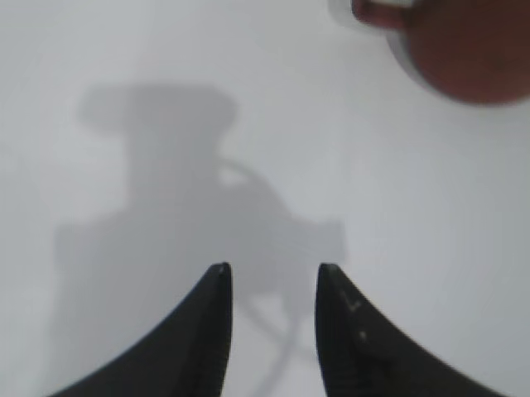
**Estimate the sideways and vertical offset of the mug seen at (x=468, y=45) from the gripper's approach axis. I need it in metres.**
Right 0.09 m, up 0.07 m

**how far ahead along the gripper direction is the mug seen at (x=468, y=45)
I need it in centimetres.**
Around 11 cm

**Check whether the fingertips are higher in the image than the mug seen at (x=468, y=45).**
No

